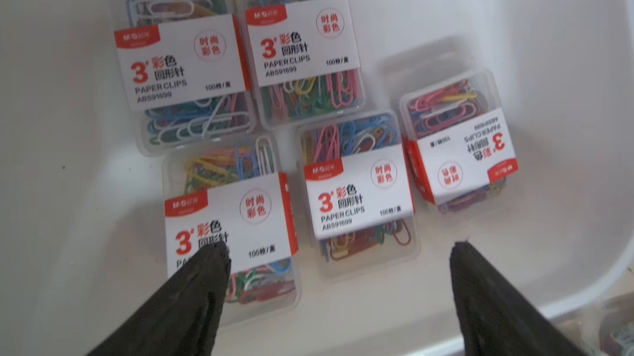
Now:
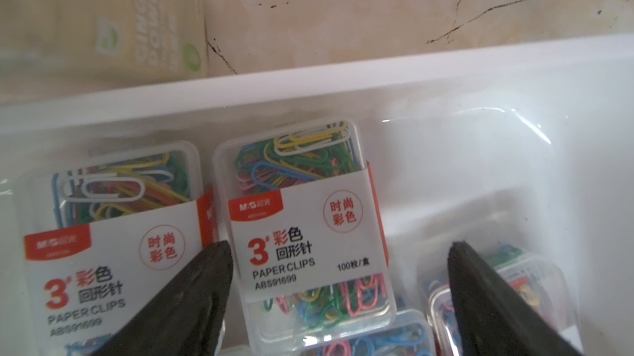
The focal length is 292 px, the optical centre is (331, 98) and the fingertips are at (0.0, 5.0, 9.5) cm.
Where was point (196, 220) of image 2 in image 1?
[232, 29]
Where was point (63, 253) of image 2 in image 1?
[141, 44]
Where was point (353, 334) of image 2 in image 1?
[340, 114]
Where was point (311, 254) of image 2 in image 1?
[307, 52]
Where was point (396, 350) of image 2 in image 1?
[372, 131]
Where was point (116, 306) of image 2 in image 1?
[180, 84]
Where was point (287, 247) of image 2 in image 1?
[289, 46]
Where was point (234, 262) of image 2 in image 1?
[250, 55]
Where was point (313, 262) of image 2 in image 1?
[309, 58]
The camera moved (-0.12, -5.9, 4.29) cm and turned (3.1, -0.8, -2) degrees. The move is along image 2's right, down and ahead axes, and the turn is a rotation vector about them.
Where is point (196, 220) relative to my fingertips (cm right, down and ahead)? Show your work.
Same point in image 1: (232, 29)
Lens distortion: small
Corrected for the turn = (232, 29) rotated by (-3.1, 0.8, 2) degrees = (240, 42)
Shift in y = 42 - 220 = -178 px
Pixels from centre = 42 - 98 = -56 px
Depth = (focal length · move down - pixels from centre · move ahead) / shift = (292 · (-5.9) - (-56) · 4.29) / (-178) = (-1722.8 - (-240.24)) / (-178) = -1482.56 / (-178) = 8.3 cm
Right of the camera ≈ -3.9 cm
Down from the camera ≈ 3.3 cm
From the fingertips = (right, down, depth) - fingertips = (-3.9, 3.3, 8.3) - (0.0, 5.0, 9.5) = (-3.9, -1.7, -1.2) cm
If I closed now, would that point be between the fingertips? no
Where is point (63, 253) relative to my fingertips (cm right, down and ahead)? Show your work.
Same point in image 1: (141, 44)
Lens distortion: small
Corrected for the turn = (141, 44) rotated by (-3.1, 0.8, 2) degrees = (150, 54)
Shift in y = 54 - 253 = -199 px
Pixels from centre = 54 - 98 = -44 px
Depth = (focal length · move down - pixels from centre · move ahead) / shift = (292 · (-5.9) - (-44) · 4.29) / (-199) = (-1722.8 - (-188.76)) / (-199) = -1534.04 / (-199) = 7.7 cm
Right of the camera ≈ -7.1 cm
Down from the camera ≈ 3.9 cm
From the fingertips = (right, down, depth) - fingertips = (-7.1, 3.9, 7.7) - (0.0, 5.0, 9.5) = (-7.1, -1.1, -1.8) cm
If I closed now, would that point be between the fingertips? no
